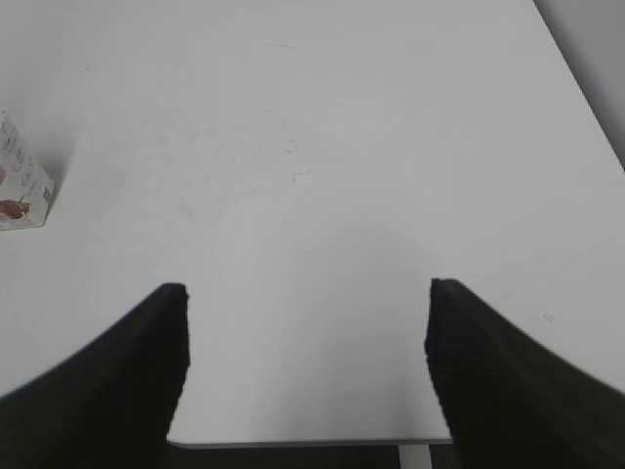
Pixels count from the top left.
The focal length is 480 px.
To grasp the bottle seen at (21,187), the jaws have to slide left.
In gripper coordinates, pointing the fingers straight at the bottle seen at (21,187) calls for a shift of 22.4 centimetres to the left and 6.4 centimetres down.
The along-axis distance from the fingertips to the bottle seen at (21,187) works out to 26.5 centimetres.
